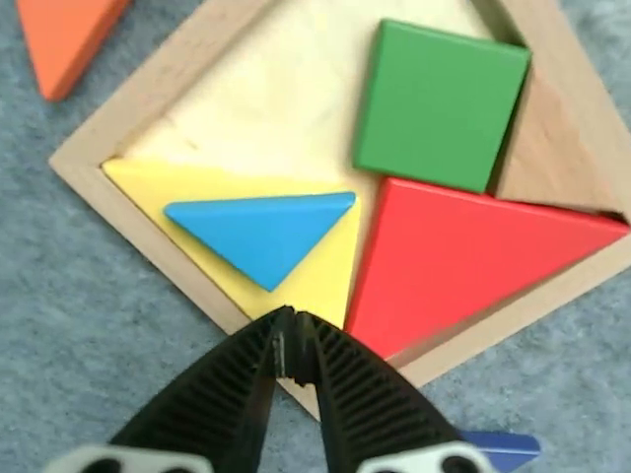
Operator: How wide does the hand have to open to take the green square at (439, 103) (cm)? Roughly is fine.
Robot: 4cm
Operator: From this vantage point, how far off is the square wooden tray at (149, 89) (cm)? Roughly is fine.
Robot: 11cm
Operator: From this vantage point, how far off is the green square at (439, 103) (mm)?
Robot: 105mm
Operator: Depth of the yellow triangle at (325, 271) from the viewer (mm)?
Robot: 124mm
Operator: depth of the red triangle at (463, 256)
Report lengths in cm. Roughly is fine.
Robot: 12cm
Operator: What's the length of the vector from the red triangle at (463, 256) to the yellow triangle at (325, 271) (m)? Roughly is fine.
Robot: 0.04m
